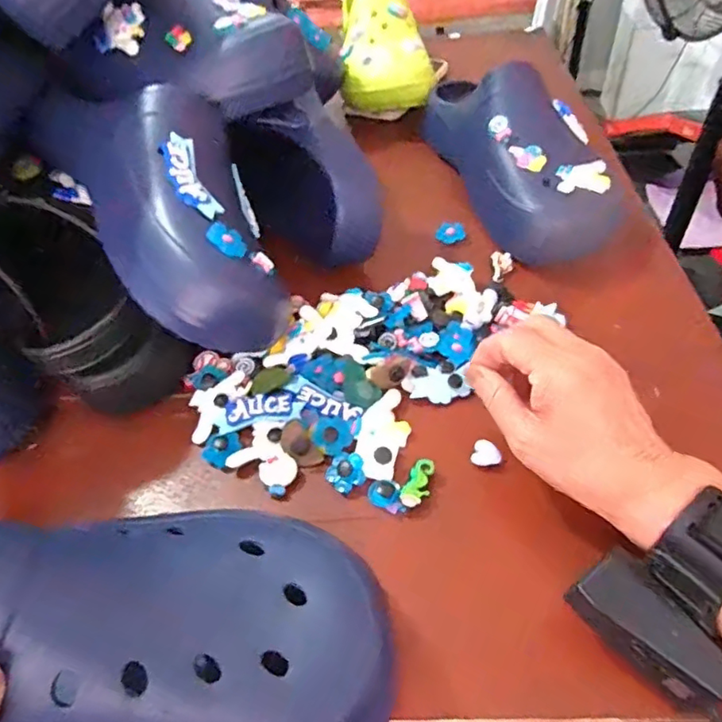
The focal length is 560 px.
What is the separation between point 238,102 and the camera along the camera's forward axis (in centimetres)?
42.6

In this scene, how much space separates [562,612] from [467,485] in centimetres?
8.7

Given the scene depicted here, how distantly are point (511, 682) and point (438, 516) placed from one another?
0.093 metres

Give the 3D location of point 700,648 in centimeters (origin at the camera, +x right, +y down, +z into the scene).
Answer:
(14.6, 12.4, 23.1)

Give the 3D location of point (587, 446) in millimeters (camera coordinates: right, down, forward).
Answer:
(113, 43, 274)

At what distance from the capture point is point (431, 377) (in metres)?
0.389

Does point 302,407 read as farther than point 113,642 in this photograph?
Yes

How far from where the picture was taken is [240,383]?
399 millimetres

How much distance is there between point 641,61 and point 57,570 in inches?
97.56

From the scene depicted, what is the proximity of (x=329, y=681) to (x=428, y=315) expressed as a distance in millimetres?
265

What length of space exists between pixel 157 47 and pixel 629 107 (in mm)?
2246

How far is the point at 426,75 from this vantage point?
639 millimetres

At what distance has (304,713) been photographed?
0.215 metres

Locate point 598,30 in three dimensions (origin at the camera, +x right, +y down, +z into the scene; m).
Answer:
(0.900, -1.246, 2.157)

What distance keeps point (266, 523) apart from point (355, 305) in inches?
7.86

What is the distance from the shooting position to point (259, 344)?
14.84 inches

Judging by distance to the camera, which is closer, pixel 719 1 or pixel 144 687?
pixel 144 687

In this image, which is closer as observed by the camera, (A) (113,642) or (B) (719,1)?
(A) (113,642)

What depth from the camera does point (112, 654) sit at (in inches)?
8.38

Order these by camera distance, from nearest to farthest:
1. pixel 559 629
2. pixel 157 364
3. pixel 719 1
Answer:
pixel 559 629
pixel 157 364
pixel 719 1

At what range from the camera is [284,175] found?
46.8 cm

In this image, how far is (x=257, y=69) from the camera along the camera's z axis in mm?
424

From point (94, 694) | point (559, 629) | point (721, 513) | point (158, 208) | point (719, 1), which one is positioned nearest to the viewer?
point (94, 694)
